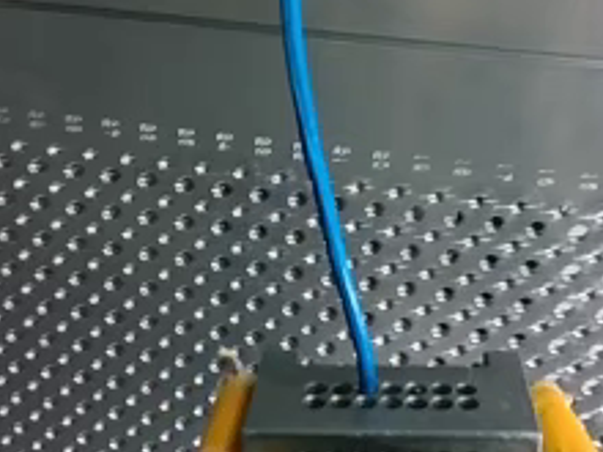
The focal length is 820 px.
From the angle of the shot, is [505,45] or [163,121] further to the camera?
[163,121]

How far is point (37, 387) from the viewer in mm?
494

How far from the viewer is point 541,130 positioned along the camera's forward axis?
14.88 inches

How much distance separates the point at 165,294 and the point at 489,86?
0.203 metres

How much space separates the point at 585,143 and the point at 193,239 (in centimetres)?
20.3

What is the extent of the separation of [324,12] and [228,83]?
59mm

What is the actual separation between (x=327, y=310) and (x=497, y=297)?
0.090 m

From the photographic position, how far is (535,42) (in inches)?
14.50

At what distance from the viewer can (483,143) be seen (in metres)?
0.386

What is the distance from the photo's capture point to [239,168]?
42.2 cm

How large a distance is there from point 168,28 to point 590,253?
23.0cm

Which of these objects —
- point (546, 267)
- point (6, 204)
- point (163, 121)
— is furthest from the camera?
point (6, 204)

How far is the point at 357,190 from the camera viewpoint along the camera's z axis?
41.0 cm

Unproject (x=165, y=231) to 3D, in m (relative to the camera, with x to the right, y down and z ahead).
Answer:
(-0.071, 0.003, 0.442)

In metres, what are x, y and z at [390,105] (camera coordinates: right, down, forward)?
(0.042, -0.057, 0.393)

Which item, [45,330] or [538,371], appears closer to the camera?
[538,371]

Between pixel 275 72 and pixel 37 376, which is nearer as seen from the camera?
pixel 275 72

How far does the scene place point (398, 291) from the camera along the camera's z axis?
1.373ft

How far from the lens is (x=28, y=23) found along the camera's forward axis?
0.429 meters

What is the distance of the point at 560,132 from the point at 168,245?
0.683 ft

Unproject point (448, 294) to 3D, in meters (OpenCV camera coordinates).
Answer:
(0.075, 0.035, 0.416)

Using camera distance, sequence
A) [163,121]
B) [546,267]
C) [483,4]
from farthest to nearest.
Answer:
1. [163,121]
2. [546,267]
3. [483,4]

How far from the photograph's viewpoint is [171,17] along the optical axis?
16.23 inches
